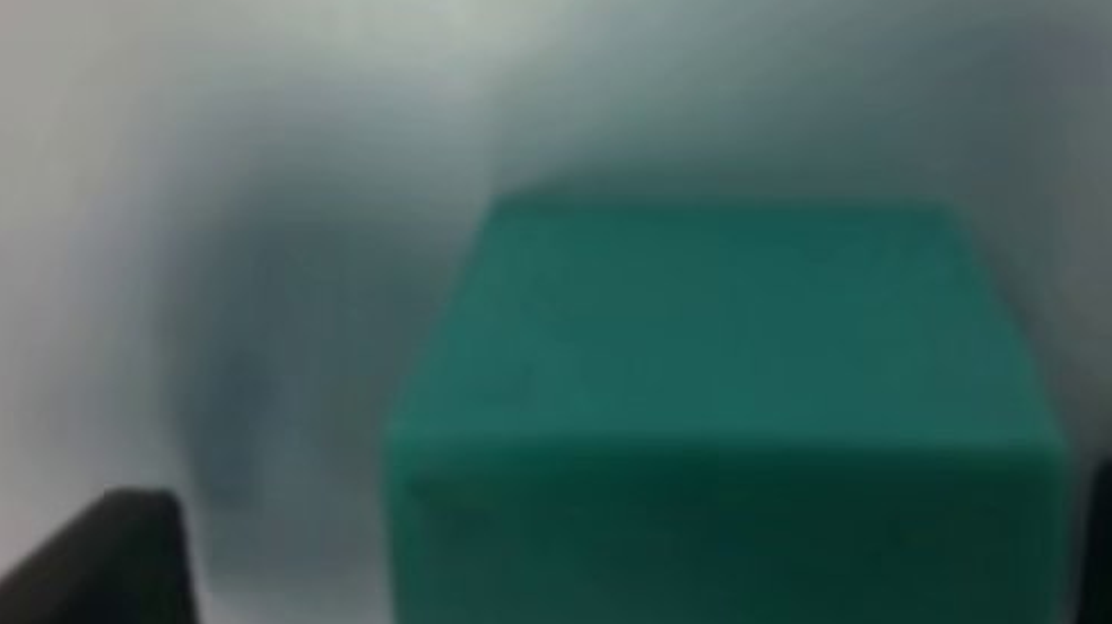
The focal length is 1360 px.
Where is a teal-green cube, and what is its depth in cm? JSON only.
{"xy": [722, 444], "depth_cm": 8.5}
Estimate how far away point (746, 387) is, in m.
0.091
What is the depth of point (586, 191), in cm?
12.1
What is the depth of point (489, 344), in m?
0.097
